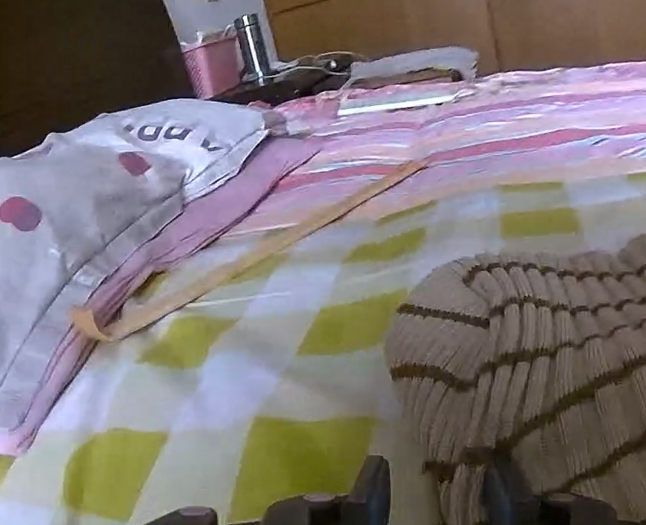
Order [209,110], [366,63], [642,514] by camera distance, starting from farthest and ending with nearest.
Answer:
[366,63], [209,110], [642,514]

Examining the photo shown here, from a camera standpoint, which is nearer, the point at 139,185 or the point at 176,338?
the point at 176,338

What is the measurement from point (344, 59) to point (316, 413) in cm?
155.5

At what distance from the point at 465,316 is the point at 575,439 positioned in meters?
0.075

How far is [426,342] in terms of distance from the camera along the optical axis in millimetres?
199

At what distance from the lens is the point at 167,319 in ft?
1.275

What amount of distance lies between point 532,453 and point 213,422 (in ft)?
0.558

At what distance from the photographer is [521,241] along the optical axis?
35.1 centimetres

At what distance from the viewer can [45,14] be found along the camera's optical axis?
0.930 metres

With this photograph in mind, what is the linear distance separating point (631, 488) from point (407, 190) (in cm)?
46.6

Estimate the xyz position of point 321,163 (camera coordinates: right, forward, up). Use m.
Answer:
(-0.005, 0.745, 0.130)

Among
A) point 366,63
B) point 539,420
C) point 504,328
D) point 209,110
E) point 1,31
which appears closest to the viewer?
point 539,420

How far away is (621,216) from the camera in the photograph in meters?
0.353

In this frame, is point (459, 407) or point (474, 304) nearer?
point (459, 407)

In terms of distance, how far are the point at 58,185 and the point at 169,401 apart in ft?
0.829

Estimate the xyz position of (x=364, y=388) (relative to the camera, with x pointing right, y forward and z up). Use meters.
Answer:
(0.018, 0.253, -0.056)

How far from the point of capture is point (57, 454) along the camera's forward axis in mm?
277

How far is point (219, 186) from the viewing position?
64.6cm

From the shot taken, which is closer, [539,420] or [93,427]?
[539,420]

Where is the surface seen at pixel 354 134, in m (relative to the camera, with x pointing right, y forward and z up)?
(0.042, 0.851, 0.193)

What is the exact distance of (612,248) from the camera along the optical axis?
311 mm

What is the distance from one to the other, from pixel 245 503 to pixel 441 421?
92 mm

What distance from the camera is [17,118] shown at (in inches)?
33.32
